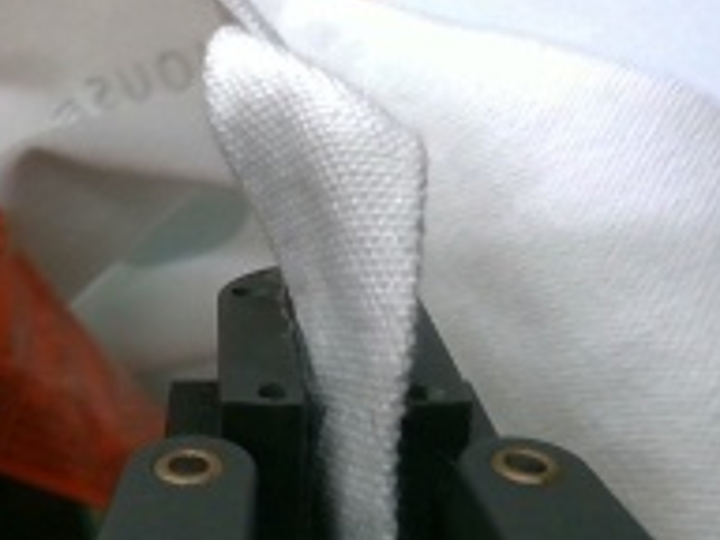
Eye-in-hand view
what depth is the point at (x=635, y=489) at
about 13.6 centimetres

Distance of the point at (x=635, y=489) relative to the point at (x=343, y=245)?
about 7.9 centimetres

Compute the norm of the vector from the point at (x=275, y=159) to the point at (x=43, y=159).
about 10.5 centimetres

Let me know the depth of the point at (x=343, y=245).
about 8.4 centimetres

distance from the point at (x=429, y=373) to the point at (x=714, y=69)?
about 22.0 centimetres

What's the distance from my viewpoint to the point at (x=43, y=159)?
about 17.2 centimetres

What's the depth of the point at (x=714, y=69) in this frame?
about 26.9 centimetres

